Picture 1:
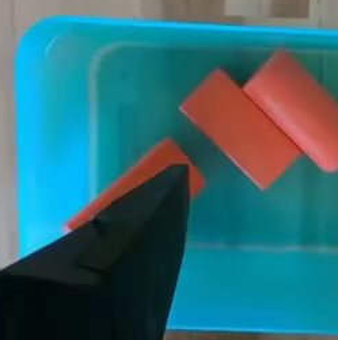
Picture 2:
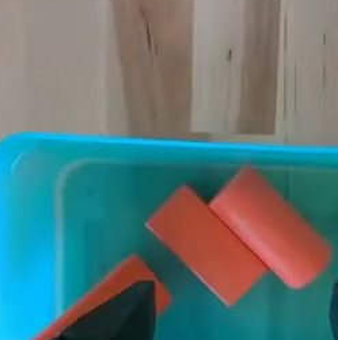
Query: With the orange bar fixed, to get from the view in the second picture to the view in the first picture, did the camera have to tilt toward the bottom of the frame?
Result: Yes
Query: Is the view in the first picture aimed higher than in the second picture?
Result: No
